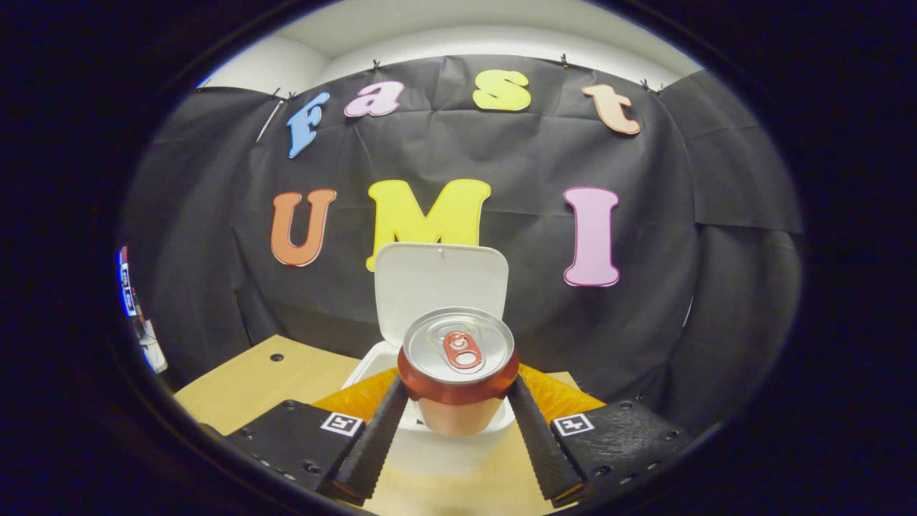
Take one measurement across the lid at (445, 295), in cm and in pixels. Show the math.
Actual span ≈ 18.6 cm
Edges: (375, 295), (505, 295)
Span in the image = 505 − 375 = 130 px
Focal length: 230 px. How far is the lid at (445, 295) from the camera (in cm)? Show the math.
Depth = focal length × actual span / span in the image = 230 × 18.6 / 130 = 32.9 cm
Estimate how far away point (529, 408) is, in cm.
8.4
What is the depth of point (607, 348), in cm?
57.8
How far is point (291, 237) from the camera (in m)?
0.628
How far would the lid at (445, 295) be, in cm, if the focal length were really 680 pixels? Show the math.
Depth = focal length × actual span / span in the image = 680 × 18.6 / 130 = 97.3 cm
